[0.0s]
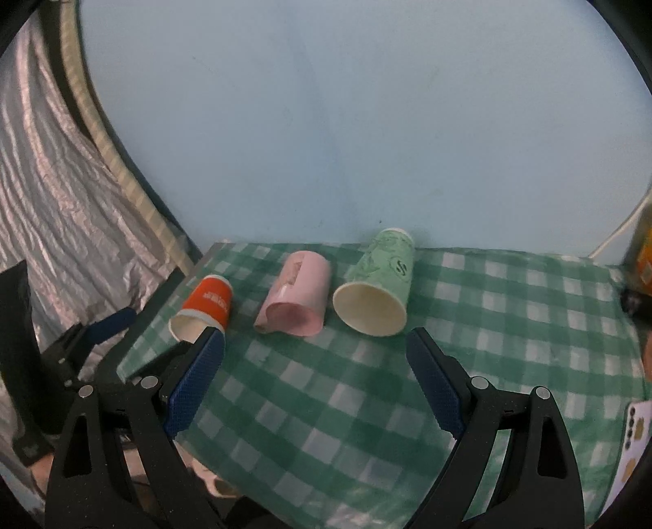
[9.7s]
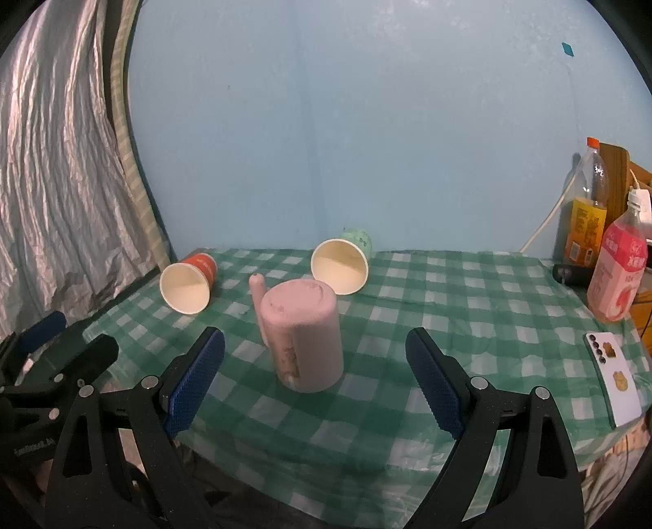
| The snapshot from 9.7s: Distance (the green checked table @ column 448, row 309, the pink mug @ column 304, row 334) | 22.3 cm |
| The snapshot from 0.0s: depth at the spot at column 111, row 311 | 47.6 cm |
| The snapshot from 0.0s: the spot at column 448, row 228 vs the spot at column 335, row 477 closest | the spot at column 335, row 477 |
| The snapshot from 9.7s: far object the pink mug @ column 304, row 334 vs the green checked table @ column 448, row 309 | the green checked table |
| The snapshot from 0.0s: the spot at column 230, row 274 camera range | 47.4 cm |
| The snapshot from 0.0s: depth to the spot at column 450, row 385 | 7.0 cm |
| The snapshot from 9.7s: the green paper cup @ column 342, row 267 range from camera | 40.6 cm |
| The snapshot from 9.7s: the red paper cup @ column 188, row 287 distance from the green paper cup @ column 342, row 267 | 26.2 cm |
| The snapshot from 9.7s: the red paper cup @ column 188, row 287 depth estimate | 38.7 cm |
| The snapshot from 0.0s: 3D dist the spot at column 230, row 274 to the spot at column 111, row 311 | 36.7 cm |
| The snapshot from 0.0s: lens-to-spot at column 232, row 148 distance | 37.5 cm |
